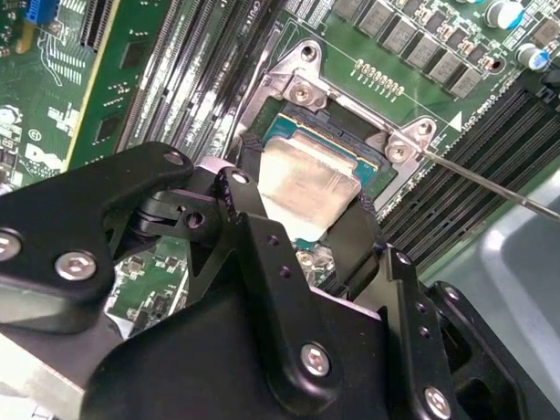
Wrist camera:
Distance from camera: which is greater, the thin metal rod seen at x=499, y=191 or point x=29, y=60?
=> The thin metal rod seen at x=499, y=191.
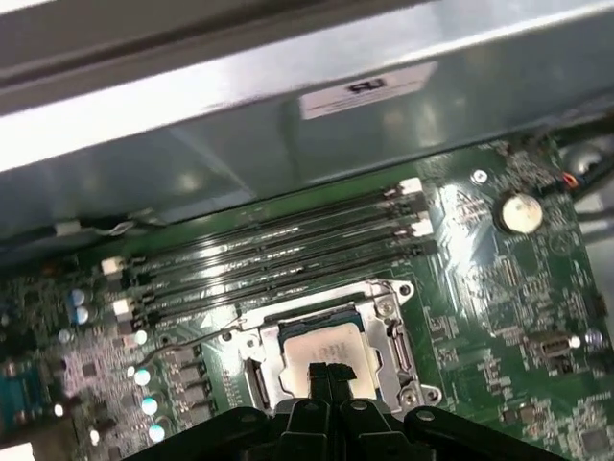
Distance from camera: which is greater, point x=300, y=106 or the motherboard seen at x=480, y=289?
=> The motherboard seen at x=480, y=289.
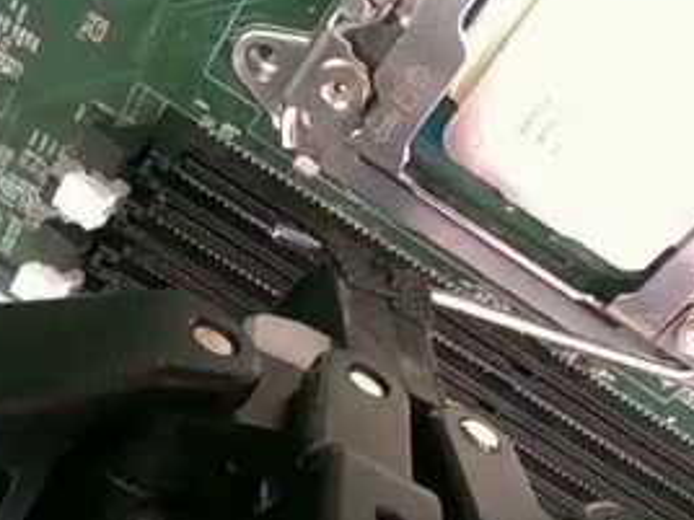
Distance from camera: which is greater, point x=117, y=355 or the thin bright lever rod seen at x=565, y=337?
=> The thin bright lever rod seen at x=565, y=337.
